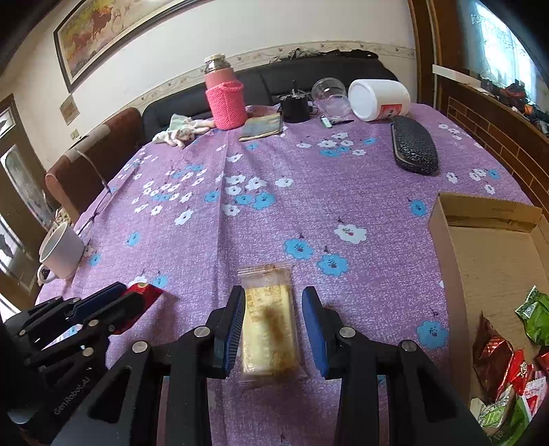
### Estimate the real-world distance between the yellow cake packet at <269, 323> and the open cardboard box at <446, 240>. (in centimetres)
Roughly 14.7 cm.

### How far would I have to move to get from point <392, 129> to the red packet at <148, 292> in a straight line? (in centimetres)
Roughly 36.7 cm.

### How far is the open cardboard box at <446, 240> from me, looking through this camera? (in centimetres)
The open cardboard box at <446, 240> sits about 12.0 cm away.

### The yellow cake packet at <269, 323> closer than 11 cm to the lens? Write 1 for yes and 0 for no.
0

### Identify the one closer to the camera: point <392, 129> or point <194, 318>.
Point <194, 318> is nearer the lens.

